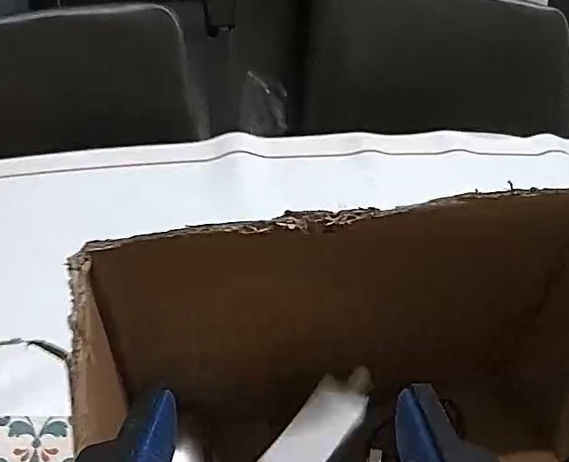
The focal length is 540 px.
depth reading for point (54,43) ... 518 mm
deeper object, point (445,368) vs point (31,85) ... Point (31,85)
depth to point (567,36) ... 683 mm
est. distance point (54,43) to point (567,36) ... 683 mm
